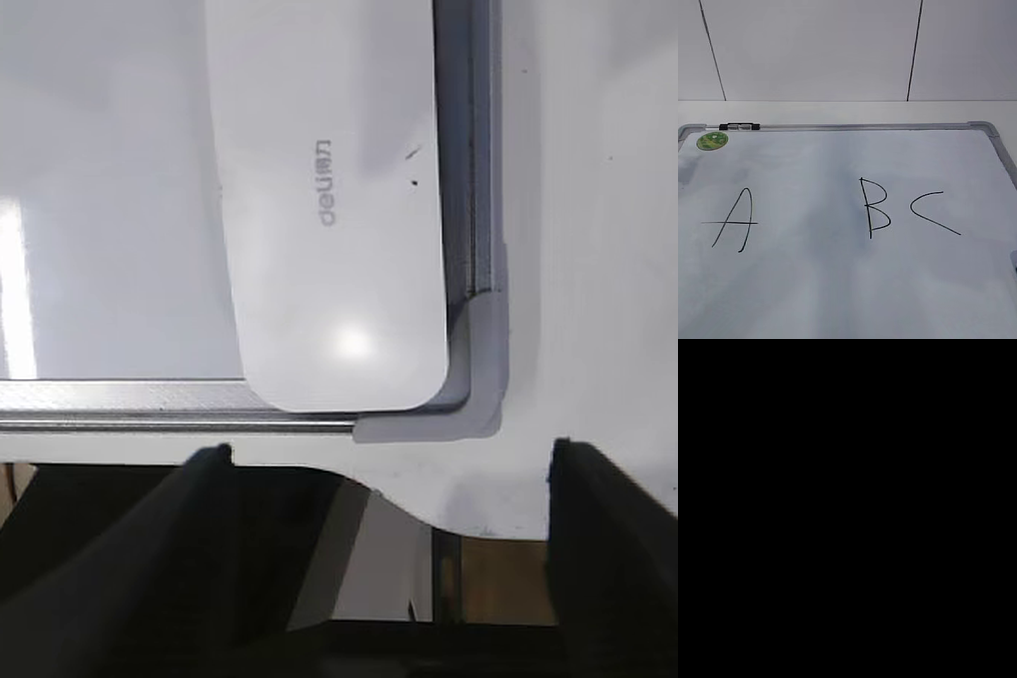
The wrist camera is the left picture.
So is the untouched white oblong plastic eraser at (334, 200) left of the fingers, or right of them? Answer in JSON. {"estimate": "left"}
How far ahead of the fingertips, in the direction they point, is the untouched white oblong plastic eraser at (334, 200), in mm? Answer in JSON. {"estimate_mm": 102}
